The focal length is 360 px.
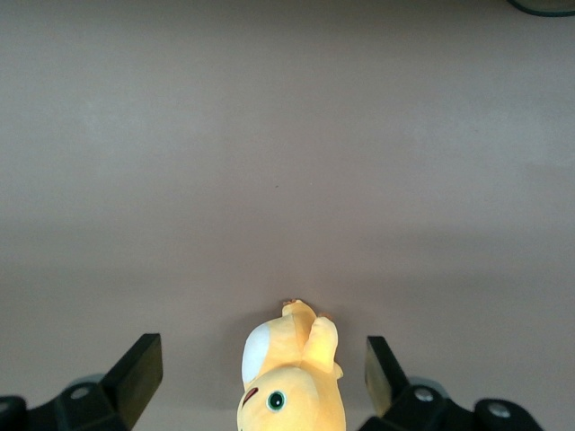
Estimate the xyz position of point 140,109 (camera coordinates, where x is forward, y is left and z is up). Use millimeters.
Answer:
(511, 218, 147)

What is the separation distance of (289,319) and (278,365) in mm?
67

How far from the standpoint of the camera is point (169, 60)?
50.2 cm

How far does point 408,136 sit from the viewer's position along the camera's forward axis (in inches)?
20.12

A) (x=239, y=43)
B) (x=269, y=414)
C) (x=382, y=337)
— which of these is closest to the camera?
(x=269, y=414)

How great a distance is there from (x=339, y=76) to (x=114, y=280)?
0.45 m

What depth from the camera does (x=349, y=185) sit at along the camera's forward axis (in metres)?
0.52

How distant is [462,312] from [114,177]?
55.6 centimetres

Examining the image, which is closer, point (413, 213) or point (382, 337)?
point (413, 213)

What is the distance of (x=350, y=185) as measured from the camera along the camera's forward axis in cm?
51.8

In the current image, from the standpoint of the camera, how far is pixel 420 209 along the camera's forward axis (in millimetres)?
522

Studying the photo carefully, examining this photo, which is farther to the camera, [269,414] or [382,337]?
[382,337]

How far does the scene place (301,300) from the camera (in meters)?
0.54

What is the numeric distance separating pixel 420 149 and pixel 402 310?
241 millimetres

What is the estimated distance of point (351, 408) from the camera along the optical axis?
1.904ft

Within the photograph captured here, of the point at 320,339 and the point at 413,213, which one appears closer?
the point at 320,339

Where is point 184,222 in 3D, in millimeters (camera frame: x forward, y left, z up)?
(529, 161, -14)

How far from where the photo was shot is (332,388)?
44.8 cm

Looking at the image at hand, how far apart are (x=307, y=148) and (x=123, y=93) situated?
0.27m

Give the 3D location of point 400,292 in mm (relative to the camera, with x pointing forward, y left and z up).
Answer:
(537, -161, -120)

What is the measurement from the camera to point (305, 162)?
515mm

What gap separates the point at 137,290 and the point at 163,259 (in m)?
0.06

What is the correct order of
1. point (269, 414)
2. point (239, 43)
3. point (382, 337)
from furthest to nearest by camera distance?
point (382, 337)
point (239, 43)
point (269, 414)
